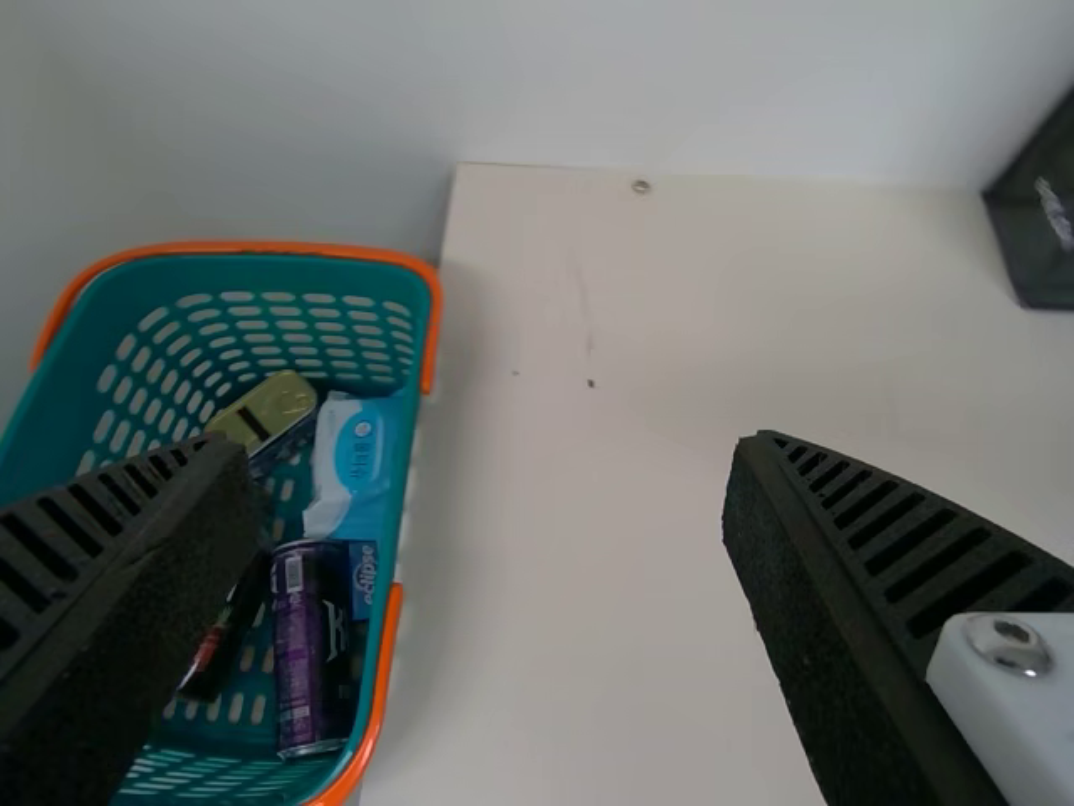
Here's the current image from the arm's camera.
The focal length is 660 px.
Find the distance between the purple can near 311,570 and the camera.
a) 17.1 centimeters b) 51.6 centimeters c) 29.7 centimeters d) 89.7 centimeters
b)
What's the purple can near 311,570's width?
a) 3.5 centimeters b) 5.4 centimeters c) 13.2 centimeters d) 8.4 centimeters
b)
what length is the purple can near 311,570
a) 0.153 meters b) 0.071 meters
a)
